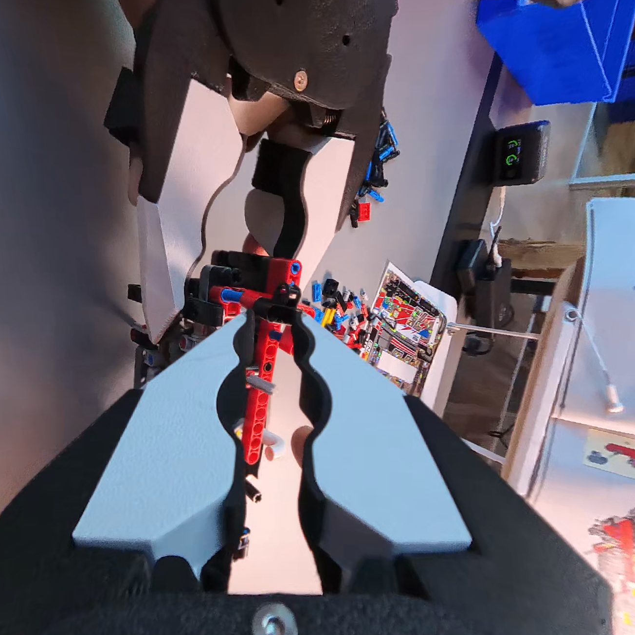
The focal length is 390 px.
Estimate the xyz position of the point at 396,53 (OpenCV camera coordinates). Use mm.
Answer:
(69, -243, 404)

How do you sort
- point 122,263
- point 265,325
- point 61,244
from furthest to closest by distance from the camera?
1. point 122,263
2. point 61,244
3. point 265,325

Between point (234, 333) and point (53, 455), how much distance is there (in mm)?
175

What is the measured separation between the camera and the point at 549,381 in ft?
1.327

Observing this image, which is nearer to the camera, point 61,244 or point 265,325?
point 265,325

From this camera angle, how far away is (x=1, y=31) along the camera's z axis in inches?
6.84

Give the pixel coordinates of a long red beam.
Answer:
(261,396)

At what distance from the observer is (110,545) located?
56mm

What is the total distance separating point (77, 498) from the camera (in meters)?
0.062

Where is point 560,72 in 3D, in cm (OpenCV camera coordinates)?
(31.4, -31.8, 59.5)

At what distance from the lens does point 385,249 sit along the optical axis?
44.5cm

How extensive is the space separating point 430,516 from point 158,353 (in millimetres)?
153

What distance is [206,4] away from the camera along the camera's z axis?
0.122 meters

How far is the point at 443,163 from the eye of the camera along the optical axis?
0.512 m

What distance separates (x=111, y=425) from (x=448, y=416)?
284.0 centimetres

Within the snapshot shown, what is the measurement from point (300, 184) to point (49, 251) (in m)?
0.138

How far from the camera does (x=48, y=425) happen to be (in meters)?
0.203
